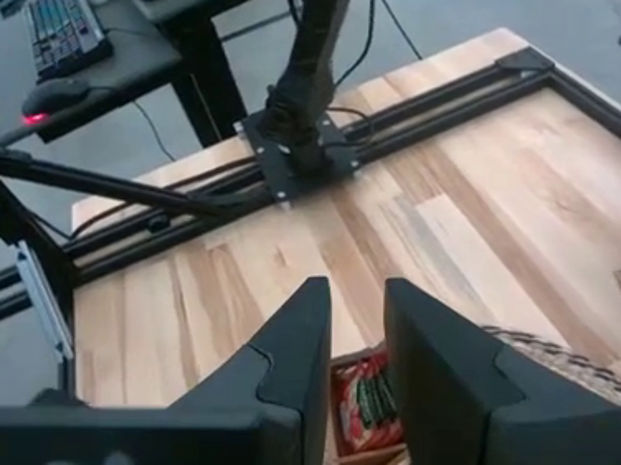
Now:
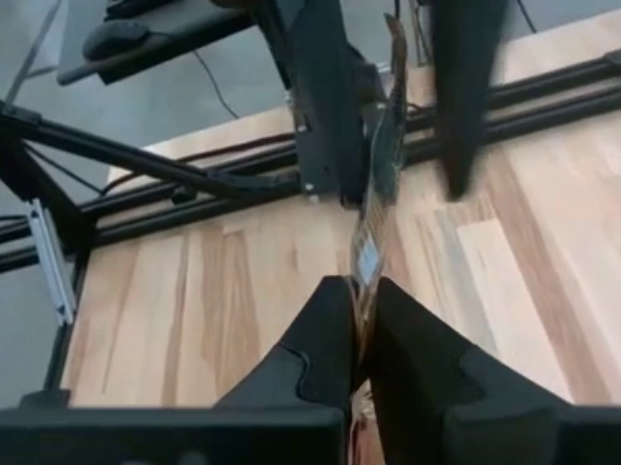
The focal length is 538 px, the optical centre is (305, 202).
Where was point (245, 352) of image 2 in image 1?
hidden
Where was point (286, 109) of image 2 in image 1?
[239, 138]
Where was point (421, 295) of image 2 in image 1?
[403, 263]
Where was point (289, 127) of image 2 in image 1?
[247, 152]
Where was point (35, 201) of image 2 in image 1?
[21, 244]
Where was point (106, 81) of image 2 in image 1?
[45, 140]
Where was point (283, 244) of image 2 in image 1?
[267, 248]
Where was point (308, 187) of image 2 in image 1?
[280, 195]
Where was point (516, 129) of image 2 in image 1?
[440, 125]
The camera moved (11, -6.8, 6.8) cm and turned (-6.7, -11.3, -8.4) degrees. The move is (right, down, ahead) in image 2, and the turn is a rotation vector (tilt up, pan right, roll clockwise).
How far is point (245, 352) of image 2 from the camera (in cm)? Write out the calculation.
In image 1: hidden, so can't triangulate
Estimated depth ≈ 53.9 cm
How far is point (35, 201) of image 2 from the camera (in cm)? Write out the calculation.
In image 1: (21, 244)
Lens distortion: small
Without the rotation = (21, 244) rotated by (6.7, 11.3, 8.4) degrees = (146, 149)
Shift in x = 146 - 35 = 111 px
Pixels from centre = 146 - 305 = -159 px
Depth = (focal length * move right - pixels from centre * move ahead) / shift = (538 * 11 - (-159) * 6.8) / 111 = (5918 - (-1081.2)) / 111 = 6999.2 / 111 = 63.1 cm
